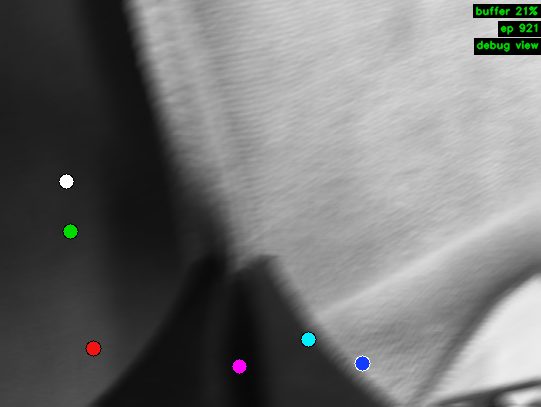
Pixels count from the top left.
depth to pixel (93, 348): 162 millimeters
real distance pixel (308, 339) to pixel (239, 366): 24 millimeters
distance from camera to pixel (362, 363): 174 millimeters
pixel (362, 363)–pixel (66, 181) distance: 95 millimeters
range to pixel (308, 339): 89 millimeters
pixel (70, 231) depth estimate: 150 millimeters
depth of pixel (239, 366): 109 millimeters
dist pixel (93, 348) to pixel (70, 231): 34 millimeters
